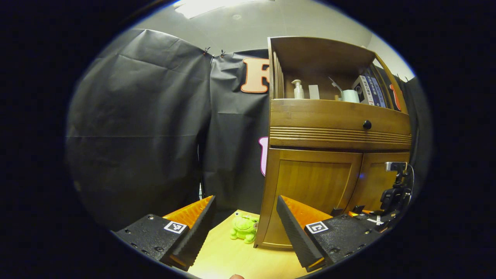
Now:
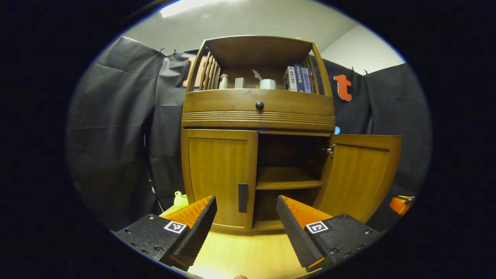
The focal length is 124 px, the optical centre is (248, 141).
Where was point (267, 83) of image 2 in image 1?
[352, 95]
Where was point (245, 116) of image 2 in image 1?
[351, 136]
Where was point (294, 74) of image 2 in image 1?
[368, 85]
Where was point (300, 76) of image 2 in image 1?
[373, 87]
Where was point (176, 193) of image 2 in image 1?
[236, 213]
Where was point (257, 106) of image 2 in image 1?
[365, 125]
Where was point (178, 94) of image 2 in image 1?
[238, 100]
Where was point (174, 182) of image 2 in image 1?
[228, 198]
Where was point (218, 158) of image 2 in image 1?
[316, 185]
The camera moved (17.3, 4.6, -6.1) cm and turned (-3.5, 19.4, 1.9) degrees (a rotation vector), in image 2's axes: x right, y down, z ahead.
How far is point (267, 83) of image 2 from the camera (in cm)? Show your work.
In image 1: (352, 95)
Lens distortion: too large to triangulate
Depth ~ 46.8 cm
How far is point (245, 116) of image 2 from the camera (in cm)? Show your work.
In image 1: (351, 136)
Lens distortion: too large to triangulate
Depth ~ 35.5 cm
